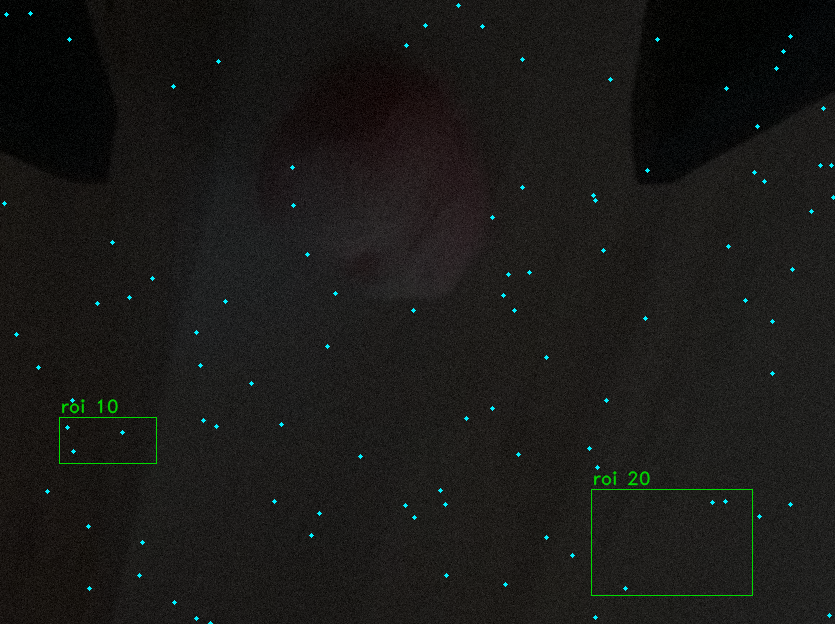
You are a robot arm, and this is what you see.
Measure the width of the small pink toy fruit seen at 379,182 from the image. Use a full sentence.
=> Measured across, the small pink toy fruit seen at 379,182 comes to 3.1 cm.
